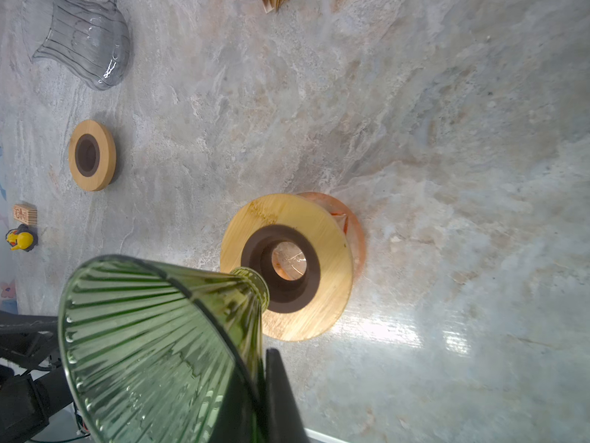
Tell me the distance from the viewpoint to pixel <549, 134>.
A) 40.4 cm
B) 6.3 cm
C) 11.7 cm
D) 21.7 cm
D)

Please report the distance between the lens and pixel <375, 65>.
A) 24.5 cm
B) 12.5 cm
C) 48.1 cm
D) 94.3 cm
A)

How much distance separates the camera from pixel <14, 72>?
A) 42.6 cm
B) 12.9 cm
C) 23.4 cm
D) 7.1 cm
A)

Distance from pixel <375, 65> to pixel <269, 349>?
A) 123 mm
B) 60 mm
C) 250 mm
C)

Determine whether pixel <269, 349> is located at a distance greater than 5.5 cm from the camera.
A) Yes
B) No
A)

